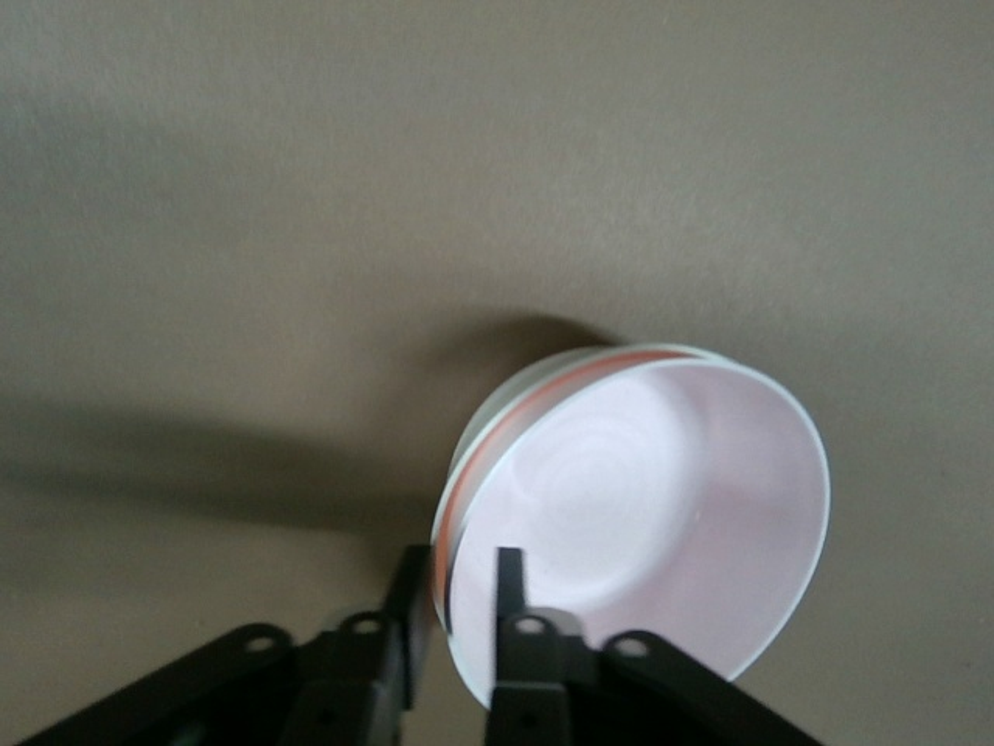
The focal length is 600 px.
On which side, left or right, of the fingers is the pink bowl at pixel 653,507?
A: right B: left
A
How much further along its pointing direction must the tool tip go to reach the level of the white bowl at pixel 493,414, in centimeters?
1.0 centimeters
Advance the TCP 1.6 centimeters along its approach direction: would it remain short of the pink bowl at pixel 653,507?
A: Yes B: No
A
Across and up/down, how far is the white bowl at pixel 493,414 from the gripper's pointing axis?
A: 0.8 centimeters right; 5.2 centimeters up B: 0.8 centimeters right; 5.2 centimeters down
A
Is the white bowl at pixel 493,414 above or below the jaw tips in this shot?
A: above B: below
A
